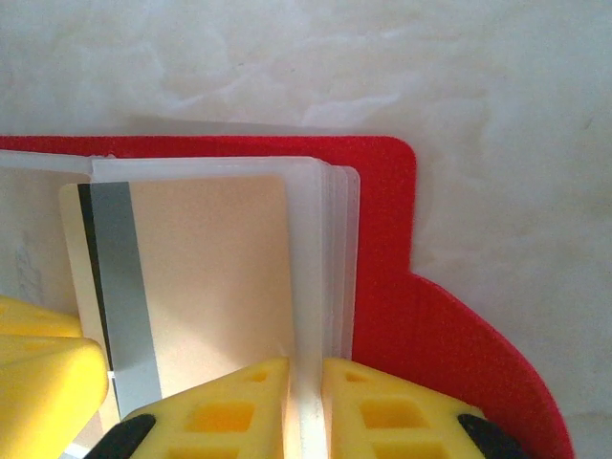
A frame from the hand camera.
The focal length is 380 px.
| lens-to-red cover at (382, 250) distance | 83 mm |
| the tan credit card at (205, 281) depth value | 92 mm |
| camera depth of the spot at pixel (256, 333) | 91 mm |
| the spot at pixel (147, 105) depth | 99 mm |
